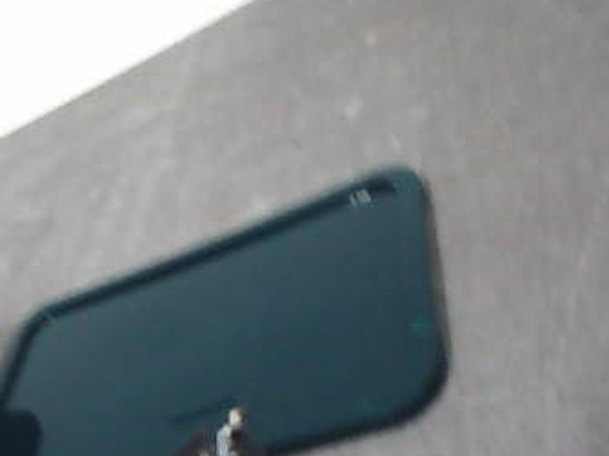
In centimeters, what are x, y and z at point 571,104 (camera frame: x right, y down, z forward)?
(12.7, -5.8, 41.7)

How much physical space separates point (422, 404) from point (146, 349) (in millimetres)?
161

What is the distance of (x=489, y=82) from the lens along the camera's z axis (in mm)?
466

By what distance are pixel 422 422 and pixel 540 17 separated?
279 mm

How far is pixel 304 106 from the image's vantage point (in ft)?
1.81

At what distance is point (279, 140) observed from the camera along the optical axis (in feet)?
1.75

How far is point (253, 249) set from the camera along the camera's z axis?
439mm

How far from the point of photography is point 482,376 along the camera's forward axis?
313 mm

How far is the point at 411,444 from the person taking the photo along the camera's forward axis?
304 mm

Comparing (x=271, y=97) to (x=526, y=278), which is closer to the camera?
(x=526, y=278)

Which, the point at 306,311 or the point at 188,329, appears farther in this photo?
the point at 188,329

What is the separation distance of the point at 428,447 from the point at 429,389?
0.082 ft

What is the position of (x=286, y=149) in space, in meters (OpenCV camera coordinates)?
(-0.012, -0.049, 0.517)

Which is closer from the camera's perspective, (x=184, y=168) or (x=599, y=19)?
(x=599, y=19)

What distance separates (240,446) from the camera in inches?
4.65

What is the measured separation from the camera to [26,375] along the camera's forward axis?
45.6 centimetres

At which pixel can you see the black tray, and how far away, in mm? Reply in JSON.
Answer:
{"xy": [222, 338], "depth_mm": 391}

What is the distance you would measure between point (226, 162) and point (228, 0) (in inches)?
10.76
